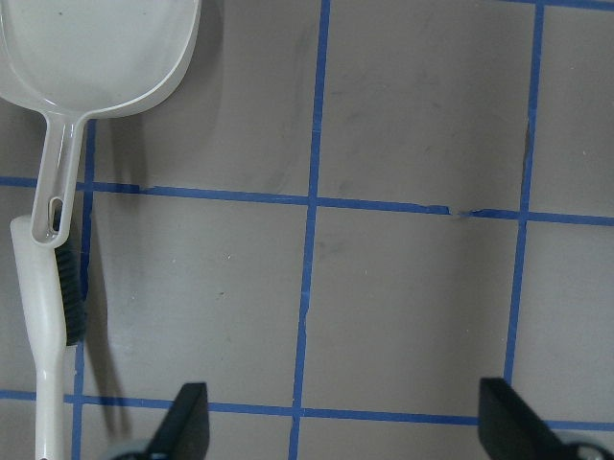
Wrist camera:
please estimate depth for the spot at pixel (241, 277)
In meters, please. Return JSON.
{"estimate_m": 0.495}
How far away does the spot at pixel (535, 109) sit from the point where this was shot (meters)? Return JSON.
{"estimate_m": 0.492}
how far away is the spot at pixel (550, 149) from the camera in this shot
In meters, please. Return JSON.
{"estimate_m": 0.495}
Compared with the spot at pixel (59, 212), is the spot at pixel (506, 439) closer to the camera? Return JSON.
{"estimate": true}
